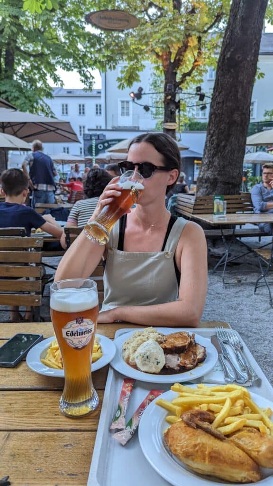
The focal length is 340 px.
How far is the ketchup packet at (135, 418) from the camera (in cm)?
82.4
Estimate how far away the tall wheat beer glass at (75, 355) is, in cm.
89.6
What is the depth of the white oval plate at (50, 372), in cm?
109.9
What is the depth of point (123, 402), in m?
0.881
